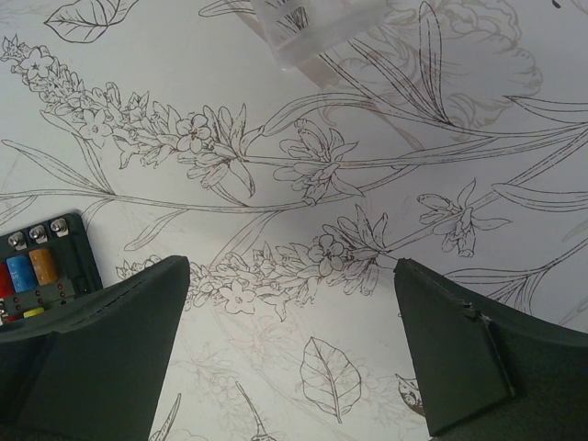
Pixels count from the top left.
Relative to the end effector, the red fuse at (6, 289) falls on the left.
Along the gripper's pointing direction, the red fuse at (6, 289) lies ahead of the fingertips by 1.6 cm.
